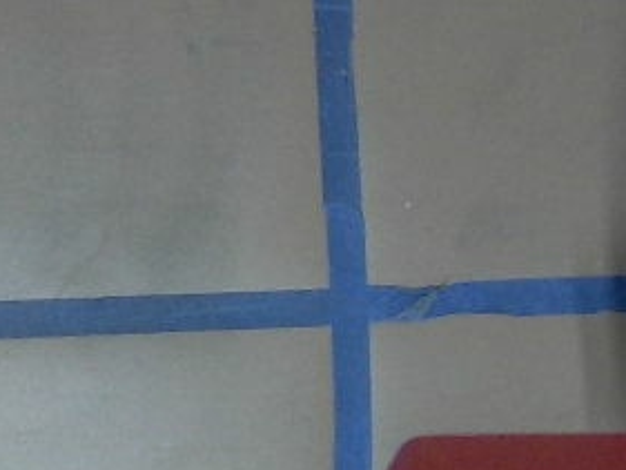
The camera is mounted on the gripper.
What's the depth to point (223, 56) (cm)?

26.9

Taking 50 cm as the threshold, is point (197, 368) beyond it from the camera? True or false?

false

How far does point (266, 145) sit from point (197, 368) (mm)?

62

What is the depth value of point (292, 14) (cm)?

26.6

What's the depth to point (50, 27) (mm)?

273

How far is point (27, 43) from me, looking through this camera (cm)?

27.4

